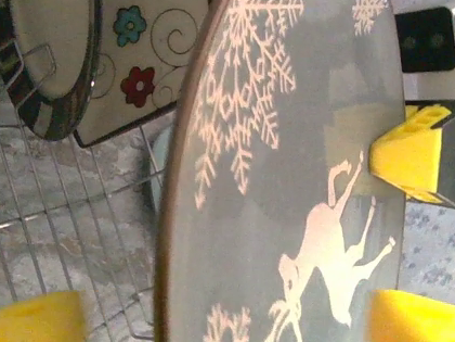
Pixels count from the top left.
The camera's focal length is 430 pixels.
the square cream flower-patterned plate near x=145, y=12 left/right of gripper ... Left
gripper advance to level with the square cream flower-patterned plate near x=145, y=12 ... 33.6cm
